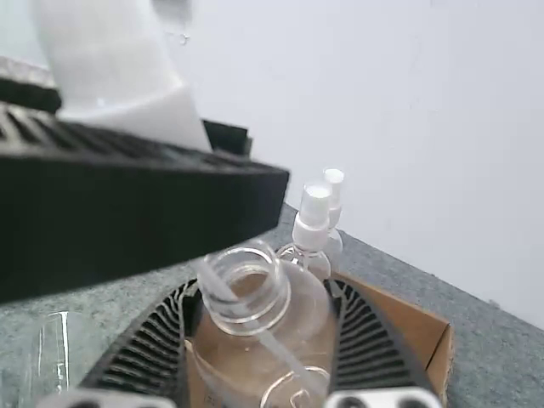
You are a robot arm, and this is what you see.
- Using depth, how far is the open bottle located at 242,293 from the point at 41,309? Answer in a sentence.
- The distance is about 26.5 cm.
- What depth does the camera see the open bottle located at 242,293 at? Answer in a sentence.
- The depth is 10.5 cm.
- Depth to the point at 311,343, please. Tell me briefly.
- Looks like 10.7 cm.
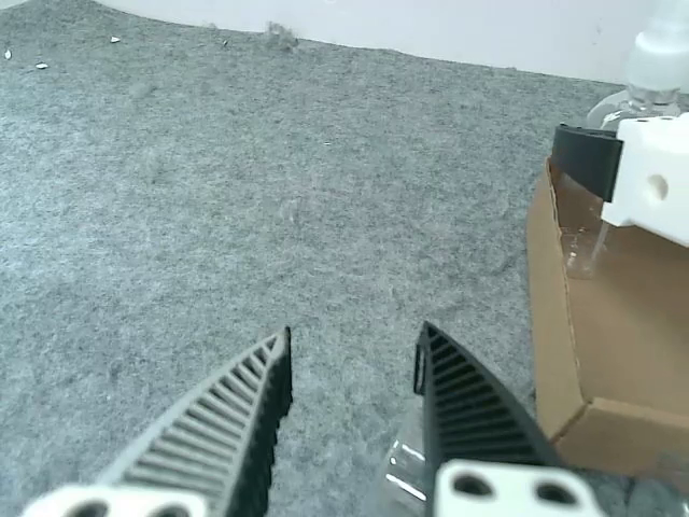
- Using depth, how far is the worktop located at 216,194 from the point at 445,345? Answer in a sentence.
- The distance is about 25.2 cm.
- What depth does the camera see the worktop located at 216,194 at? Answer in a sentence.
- The depth is 33.5 cm.
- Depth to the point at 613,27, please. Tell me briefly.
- Looks like 39.2 cm.
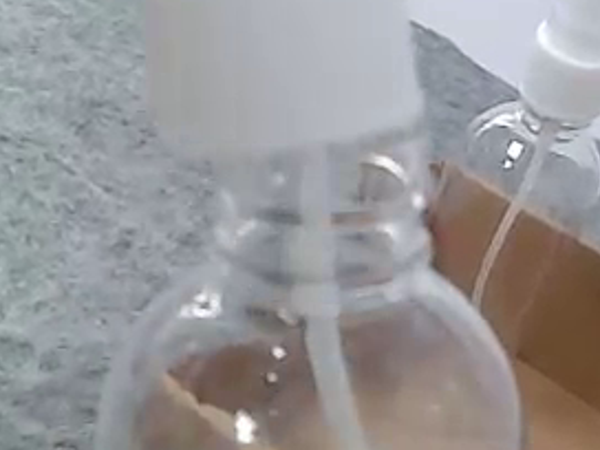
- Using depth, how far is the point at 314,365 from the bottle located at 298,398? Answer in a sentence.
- The distance is about 0.4 cm.
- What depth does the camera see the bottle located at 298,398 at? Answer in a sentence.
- The depth is 9.4 cm.
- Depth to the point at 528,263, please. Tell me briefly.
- Looks like 29.6 cm.
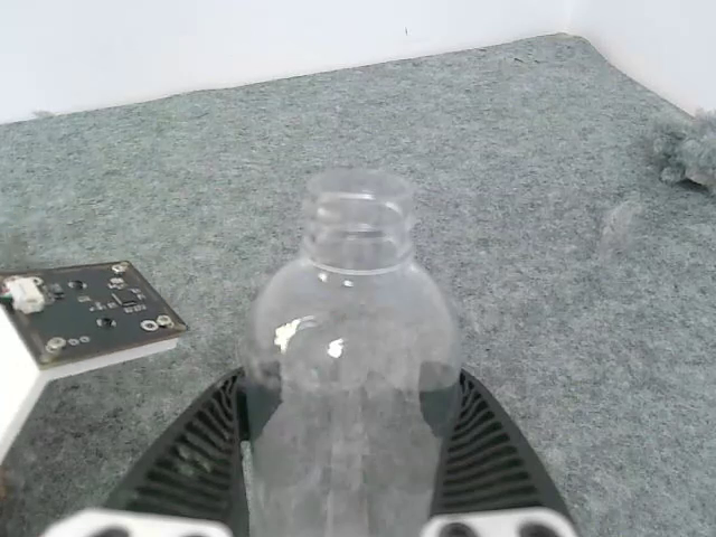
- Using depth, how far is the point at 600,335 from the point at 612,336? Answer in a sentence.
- The distance is about 0.7 cm.
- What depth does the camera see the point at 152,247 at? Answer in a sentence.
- The depth is 32.1 cm.
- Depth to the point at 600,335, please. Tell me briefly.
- Looks like 29.3 cm.
